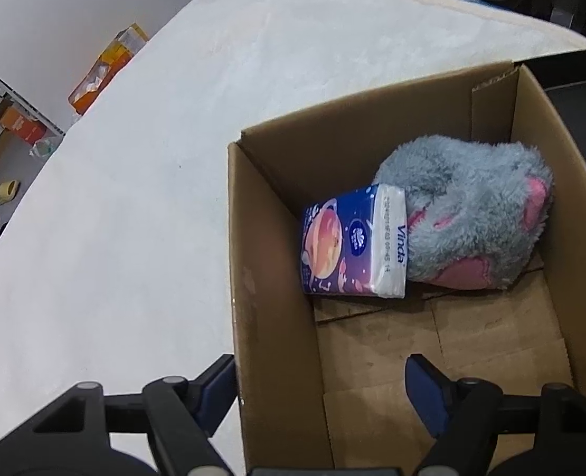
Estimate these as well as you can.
Find the distance between point 302,368 and the camera.
0.199 metres

Which is closer: point 402,174, point 124,44?
point 402,174

what is distance of point 324,406 to the camera
0.208 metres

